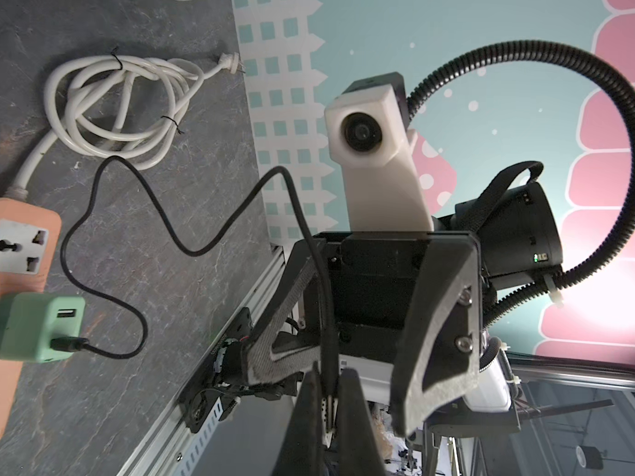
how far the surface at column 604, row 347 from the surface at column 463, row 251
800 mm.
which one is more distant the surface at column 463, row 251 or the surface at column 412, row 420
The surface at column 463, row 251.
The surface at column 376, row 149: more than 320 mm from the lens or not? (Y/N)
N.
